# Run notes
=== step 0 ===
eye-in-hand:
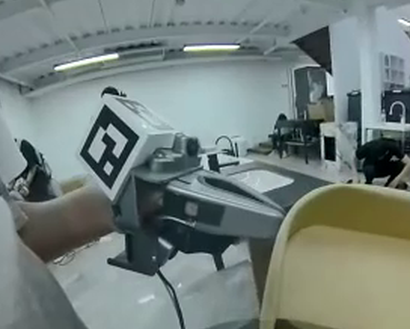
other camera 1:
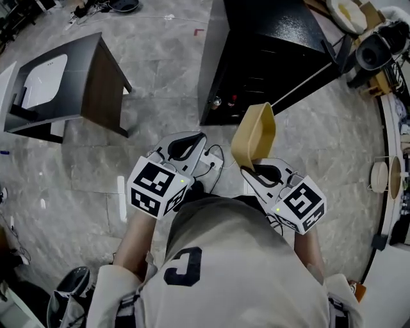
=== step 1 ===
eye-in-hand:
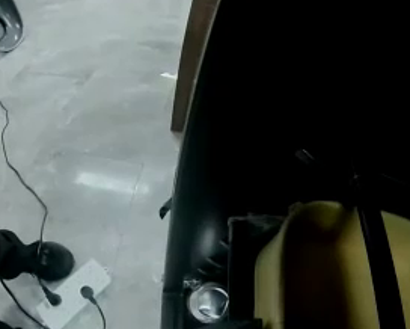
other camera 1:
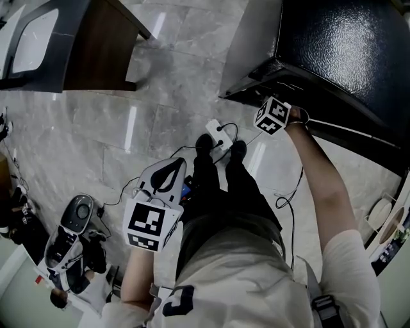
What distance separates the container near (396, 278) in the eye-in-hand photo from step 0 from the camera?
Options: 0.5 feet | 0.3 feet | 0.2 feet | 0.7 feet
0.3 feet

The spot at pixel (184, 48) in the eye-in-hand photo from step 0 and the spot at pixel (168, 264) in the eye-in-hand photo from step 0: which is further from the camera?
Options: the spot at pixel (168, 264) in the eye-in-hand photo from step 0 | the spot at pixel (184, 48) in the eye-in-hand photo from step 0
the spot at pixel (184, 48) in the eye-in-hand photo from step 0

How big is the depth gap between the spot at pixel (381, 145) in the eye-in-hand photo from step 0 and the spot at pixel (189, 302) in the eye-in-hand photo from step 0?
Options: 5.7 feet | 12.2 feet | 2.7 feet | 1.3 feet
2.7 feet

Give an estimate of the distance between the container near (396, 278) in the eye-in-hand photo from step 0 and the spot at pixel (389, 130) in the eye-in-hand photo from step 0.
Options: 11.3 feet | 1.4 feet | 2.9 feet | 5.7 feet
11.3 feet

